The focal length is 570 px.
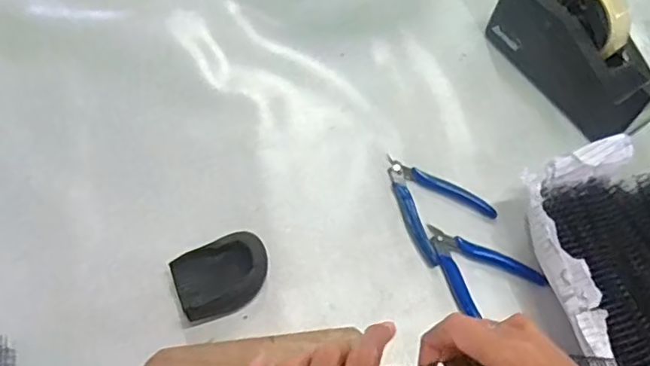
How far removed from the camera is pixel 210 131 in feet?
1.929

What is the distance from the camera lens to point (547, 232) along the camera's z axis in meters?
0.487

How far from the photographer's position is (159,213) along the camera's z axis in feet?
1.803

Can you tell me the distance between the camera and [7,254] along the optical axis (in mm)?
516

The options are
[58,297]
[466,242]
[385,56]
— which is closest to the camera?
[58,297]

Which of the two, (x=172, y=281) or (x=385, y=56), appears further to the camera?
(x=385, y=56)

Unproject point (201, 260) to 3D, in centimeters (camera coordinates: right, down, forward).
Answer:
(-11.2, 7.0, 51.7)

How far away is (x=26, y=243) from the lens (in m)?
0.521

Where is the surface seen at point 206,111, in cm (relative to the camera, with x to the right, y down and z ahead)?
(-12.3, -7.5, 59.5)

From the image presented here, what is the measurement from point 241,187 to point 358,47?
218 mm

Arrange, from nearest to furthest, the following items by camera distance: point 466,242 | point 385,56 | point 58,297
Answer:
point 58,297, point 466,242, point 385,56

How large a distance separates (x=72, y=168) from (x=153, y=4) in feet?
0.697

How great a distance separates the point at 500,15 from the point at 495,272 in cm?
28.9

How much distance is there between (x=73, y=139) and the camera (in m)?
0.572

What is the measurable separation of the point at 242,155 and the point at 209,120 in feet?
0.169

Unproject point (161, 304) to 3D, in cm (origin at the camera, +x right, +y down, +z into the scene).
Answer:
(-14.8, 11.0, 51.6)

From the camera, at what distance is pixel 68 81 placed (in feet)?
1.967

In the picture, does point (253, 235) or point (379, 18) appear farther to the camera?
point (379, 18)

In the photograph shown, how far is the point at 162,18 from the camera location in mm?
635

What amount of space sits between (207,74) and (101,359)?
30.1 centimetres

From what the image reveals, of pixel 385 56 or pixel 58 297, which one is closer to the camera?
pixel 58 297

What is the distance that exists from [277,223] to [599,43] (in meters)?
0.371

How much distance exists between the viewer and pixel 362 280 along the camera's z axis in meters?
0.545
